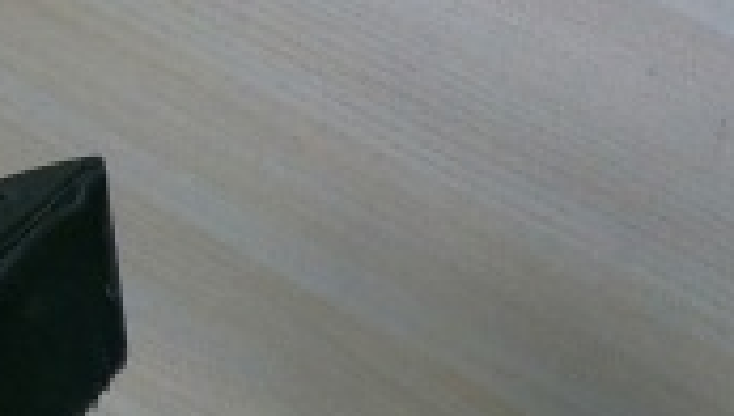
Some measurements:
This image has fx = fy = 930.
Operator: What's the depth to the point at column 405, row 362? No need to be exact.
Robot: about 166 millimetres
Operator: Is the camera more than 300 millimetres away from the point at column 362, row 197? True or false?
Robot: false
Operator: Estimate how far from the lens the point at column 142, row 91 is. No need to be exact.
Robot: about 185 millimetres
